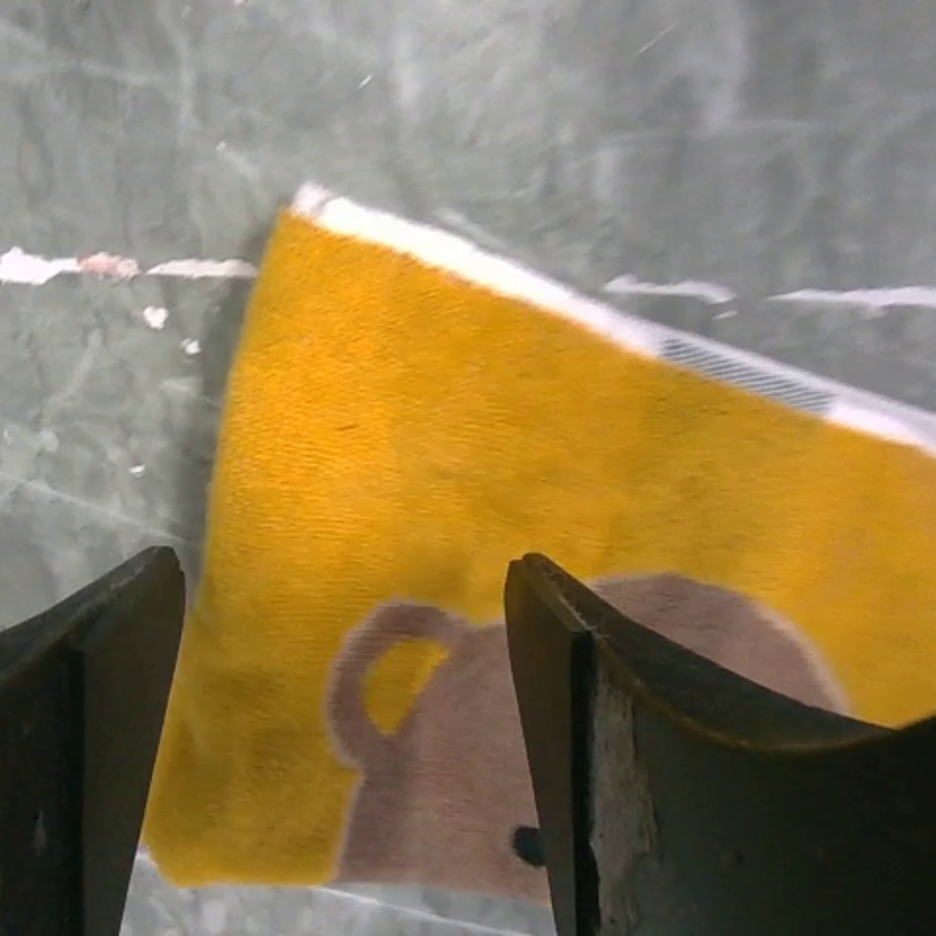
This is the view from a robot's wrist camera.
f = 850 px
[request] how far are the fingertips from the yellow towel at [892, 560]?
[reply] 13.5 cm
